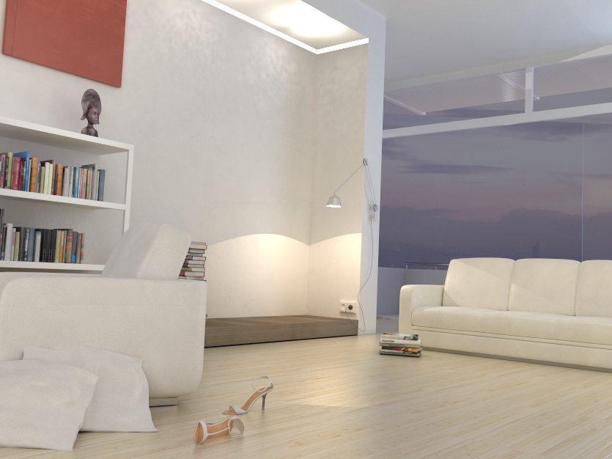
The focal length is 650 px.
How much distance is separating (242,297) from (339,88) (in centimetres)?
261

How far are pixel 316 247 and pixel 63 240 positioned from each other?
3327 mm

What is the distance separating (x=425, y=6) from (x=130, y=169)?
3922mm

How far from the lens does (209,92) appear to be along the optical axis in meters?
6.22

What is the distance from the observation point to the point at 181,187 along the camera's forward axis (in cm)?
593

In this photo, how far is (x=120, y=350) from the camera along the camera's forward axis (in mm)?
2767

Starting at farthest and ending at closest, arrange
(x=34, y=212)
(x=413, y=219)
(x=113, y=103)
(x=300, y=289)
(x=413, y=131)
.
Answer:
1. (x=413, y=219)
2. (x=413, y=131)
3. (x=300, y=289)
4. (x=113, y=103)
5. (x=34, y=212)

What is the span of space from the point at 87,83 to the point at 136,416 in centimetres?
340

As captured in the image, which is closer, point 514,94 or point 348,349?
point 348,349

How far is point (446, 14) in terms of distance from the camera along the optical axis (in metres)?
7.26

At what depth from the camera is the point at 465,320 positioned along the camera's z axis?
5.56 m

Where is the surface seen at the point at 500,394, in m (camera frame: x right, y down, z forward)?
(1.10, 0.94, 3.74)

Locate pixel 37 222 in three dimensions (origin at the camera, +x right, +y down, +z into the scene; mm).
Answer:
(-2011, -52, 4832)

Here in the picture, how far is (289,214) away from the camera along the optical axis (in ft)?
23.4

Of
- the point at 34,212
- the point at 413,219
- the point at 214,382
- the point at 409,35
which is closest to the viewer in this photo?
the point at 214,382

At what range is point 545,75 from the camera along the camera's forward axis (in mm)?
9036

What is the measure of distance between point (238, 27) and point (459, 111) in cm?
851

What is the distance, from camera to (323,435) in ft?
8.52

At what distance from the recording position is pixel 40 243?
4436 mm

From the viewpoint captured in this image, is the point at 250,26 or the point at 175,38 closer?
the point at 175,38

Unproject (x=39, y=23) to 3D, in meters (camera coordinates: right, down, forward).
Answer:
(-2.00, -1.55, 4.81)

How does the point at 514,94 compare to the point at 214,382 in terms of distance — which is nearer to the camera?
the point at 214,382

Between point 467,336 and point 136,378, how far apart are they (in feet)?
11.6
